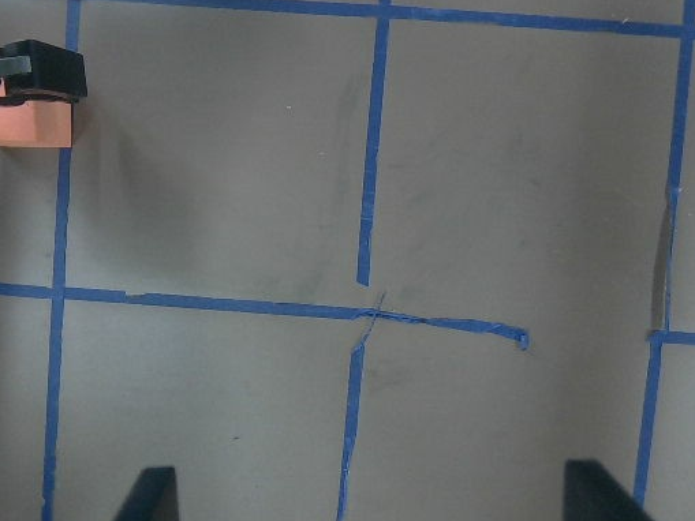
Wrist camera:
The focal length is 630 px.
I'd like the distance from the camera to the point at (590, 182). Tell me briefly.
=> Seen from the camera, the point at (590, 182) lies at a depth of 50.5 centimetres.
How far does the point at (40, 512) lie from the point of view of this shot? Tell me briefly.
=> The estimated depth of the point at (40, 512) from the camera is 52.0 centimetres.
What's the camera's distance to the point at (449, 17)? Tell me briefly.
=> The point at (449, 17) has a depth from the camera of 49.1 centimetres.
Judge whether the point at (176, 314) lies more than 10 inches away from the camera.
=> Yes.
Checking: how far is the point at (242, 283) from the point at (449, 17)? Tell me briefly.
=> Measured point to point, the point at (242, 283) and the point at (449, 17) are 26.4 centimetres apart.
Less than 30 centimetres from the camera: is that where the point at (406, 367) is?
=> No.
